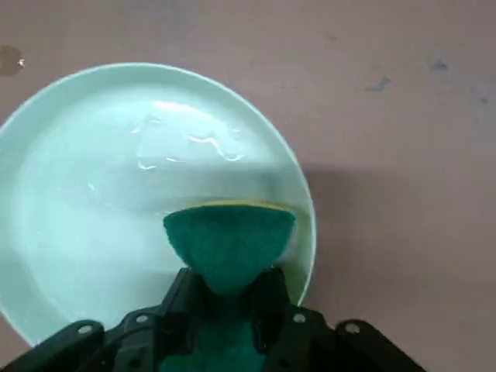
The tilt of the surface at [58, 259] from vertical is 85°.
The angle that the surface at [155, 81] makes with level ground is 51°.
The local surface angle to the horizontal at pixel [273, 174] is 32°.
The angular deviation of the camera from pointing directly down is 8°.
